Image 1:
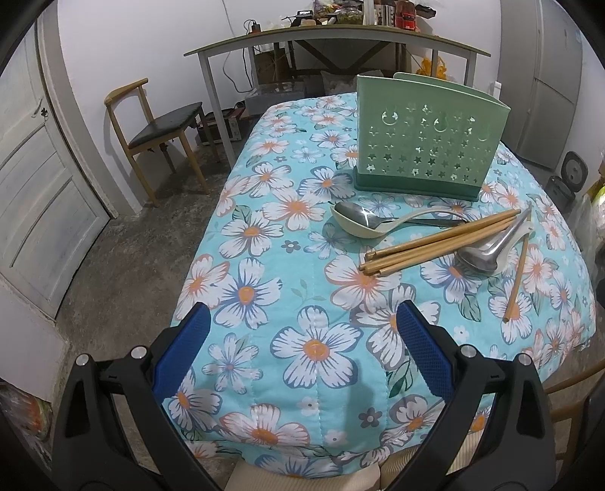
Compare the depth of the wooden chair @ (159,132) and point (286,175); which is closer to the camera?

point (286,175)

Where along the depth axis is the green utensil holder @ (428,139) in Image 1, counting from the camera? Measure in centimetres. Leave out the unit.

21.5

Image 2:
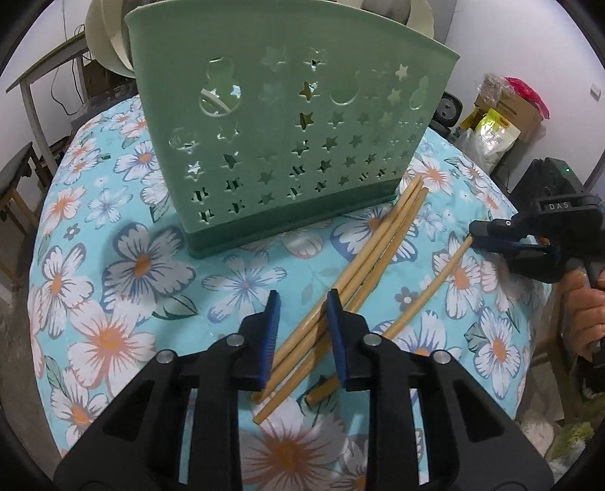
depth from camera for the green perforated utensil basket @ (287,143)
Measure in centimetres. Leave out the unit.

10.9

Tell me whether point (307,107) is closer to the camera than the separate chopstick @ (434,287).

Yes.

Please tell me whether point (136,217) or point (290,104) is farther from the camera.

point (136,217)

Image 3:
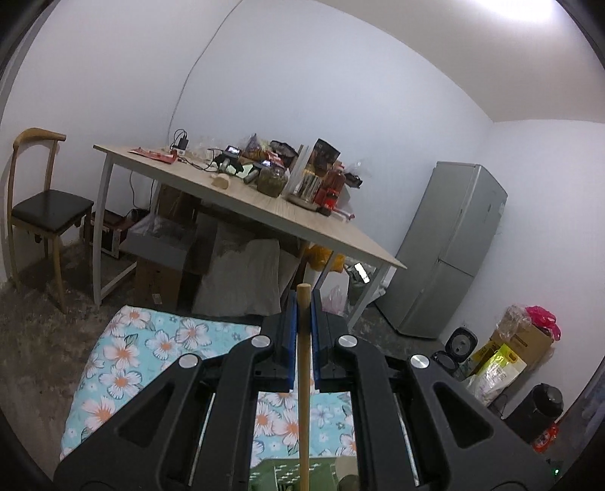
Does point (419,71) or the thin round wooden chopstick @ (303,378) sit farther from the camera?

point (419,71)

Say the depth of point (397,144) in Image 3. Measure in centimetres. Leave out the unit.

196.3

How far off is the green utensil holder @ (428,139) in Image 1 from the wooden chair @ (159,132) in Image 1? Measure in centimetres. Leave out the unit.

107.1

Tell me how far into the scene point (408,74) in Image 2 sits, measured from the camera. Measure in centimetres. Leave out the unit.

9.6

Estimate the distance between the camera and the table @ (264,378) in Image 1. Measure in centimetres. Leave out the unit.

15.2

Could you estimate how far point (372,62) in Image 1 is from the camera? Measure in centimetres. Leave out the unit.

132.6

